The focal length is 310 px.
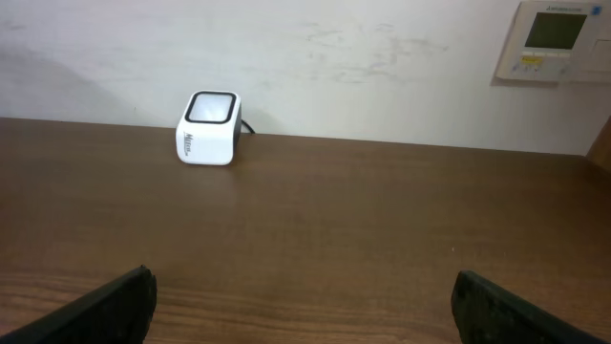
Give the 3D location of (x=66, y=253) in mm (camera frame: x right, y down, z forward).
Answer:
(-248, 87, 322)

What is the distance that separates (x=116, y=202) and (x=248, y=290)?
0.234m

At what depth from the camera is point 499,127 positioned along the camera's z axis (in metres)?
0.601

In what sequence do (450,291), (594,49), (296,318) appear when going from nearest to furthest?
(296,318), (450,291), (594,49)

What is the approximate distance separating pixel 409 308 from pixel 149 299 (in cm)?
26.0

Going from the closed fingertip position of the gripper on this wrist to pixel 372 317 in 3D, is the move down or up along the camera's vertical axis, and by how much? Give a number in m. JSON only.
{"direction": "down", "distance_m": 0.097}

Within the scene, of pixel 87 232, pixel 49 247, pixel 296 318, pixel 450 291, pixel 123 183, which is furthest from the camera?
pixel 123 183

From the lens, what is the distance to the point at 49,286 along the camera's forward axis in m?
0.286

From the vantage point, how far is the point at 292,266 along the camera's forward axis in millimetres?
326

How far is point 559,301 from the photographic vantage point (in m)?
0.305

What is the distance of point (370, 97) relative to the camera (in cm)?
58.2

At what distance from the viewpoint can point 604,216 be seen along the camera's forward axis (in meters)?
0.443

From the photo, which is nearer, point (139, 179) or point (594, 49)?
point (139, 179)

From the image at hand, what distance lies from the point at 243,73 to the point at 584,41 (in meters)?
0.583

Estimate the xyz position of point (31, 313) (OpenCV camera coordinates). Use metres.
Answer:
(-0.230, 0.121, 0.261)

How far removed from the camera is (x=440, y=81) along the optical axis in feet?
1.840

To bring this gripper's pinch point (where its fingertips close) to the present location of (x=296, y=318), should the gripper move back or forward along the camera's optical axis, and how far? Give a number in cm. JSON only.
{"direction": "forward", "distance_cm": 17.8}

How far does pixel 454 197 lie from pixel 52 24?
73.9 centimetres

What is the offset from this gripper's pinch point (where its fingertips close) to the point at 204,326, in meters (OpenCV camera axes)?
(-0.083, 0.097, 0.166)

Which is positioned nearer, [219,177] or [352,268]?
[352,268]

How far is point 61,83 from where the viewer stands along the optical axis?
1.950 feet

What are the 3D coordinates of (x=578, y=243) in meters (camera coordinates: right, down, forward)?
(0.347, 0.091, 0.387)

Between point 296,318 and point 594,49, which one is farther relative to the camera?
point 594,49

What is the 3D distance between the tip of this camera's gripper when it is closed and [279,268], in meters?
0.237

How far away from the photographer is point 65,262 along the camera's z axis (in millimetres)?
312

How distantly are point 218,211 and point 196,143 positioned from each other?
138mm

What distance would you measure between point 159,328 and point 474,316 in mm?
257
